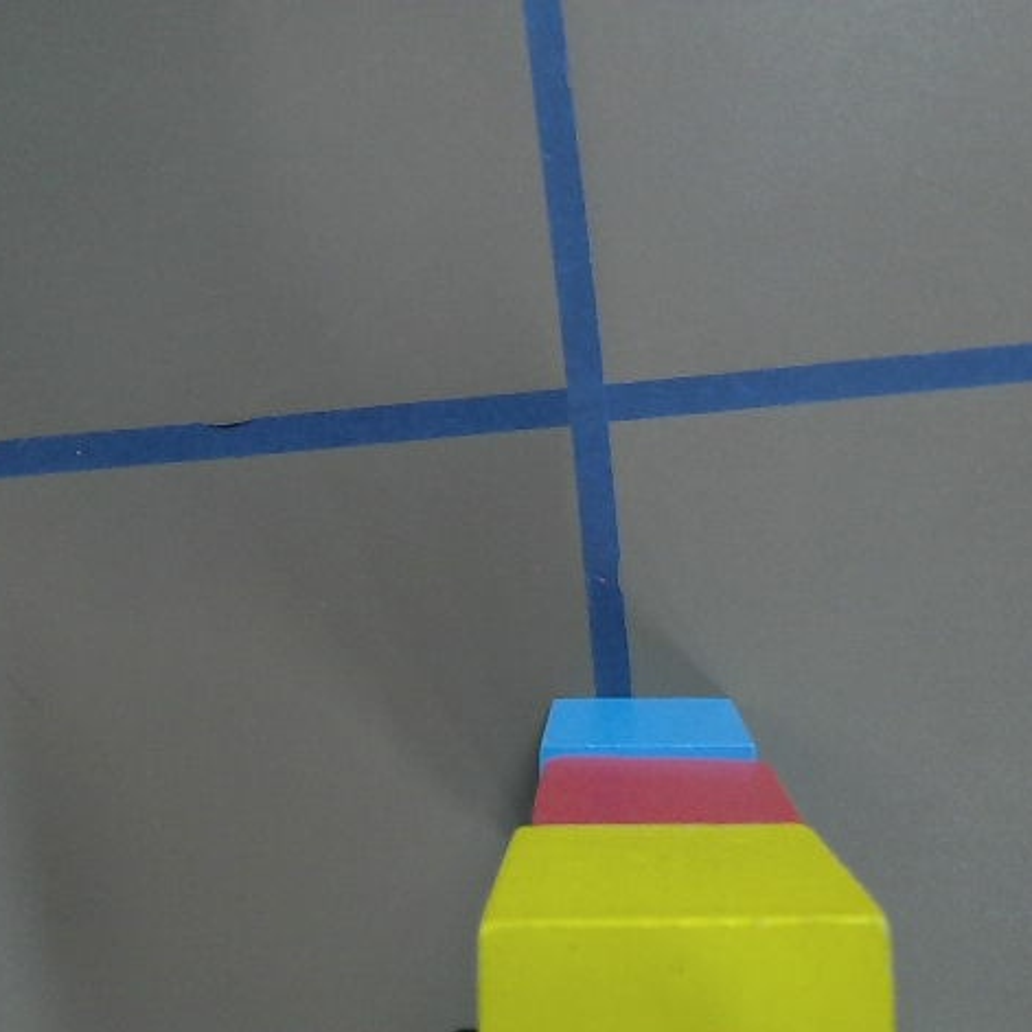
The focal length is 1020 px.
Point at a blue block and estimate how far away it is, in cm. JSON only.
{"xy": [649, 728], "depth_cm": 24.1}
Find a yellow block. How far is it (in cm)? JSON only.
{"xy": [629, 936], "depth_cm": 13.2}
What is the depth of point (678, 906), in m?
0.137
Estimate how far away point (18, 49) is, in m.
0.268
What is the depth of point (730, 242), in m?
0.268
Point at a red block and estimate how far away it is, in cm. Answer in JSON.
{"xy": [586, 789], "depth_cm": 19.8}
